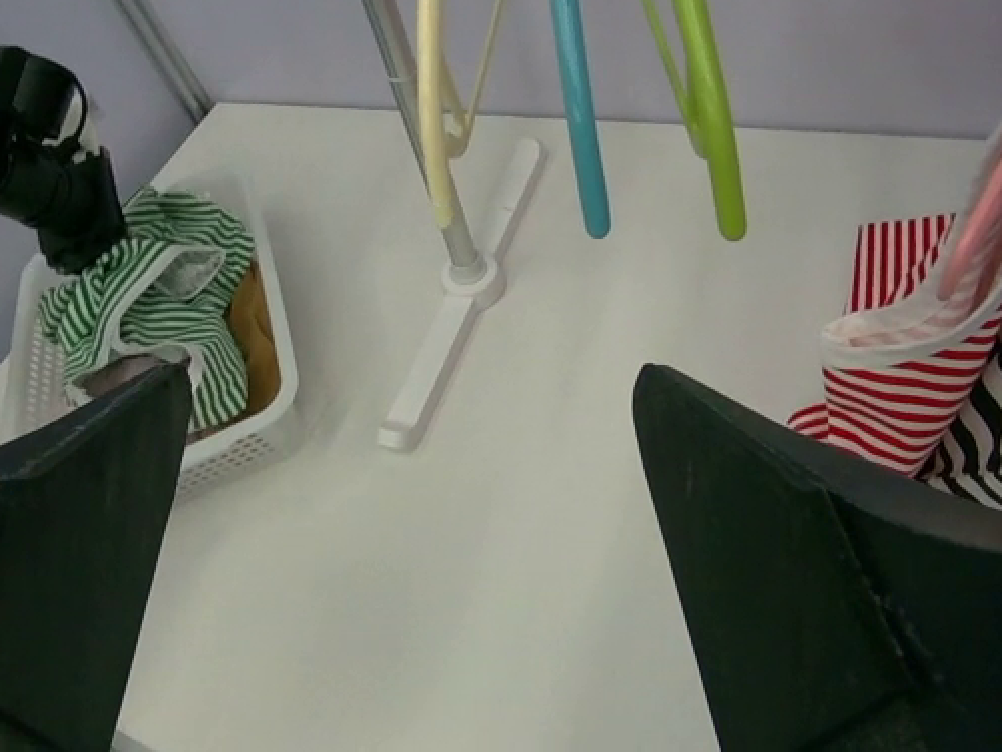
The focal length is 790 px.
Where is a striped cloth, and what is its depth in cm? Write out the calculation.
Pixel: (155, 299)
Edges: (39, 302), (225, 310)
Apparent size = √((225 - 39)² + (310 - 302)²) = 186 px
True size ≈ 17.2 cm
Depth = focal length · true size / apparent size = 790 · 17.2 / 186 = 73.1 cm
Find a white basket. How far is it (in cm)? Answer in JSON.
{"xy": [217, 460], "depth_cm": 62.6}
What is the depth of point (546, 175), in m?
0.826
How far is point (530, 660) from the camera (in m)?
0.524
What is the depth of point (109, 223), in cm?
67.5
